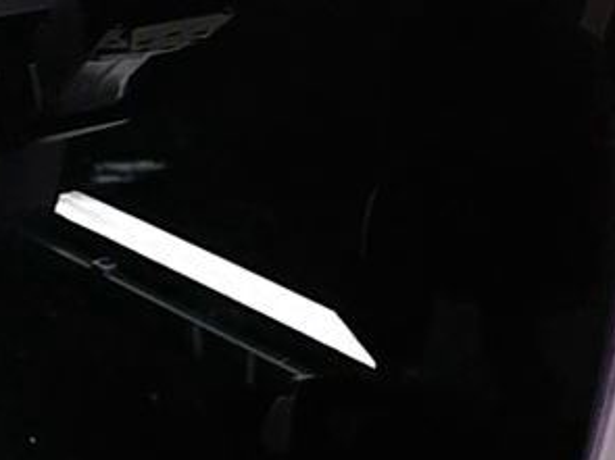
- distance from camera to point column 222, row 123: 6.8 cm
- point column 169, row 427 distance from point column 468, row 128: 4.2 cm
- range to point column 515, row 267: 6.6 cm
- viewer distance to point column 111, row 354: 7.1 cm
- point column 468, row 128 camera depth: 6.5 cm
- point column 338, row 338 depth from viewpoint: 6.8 cm
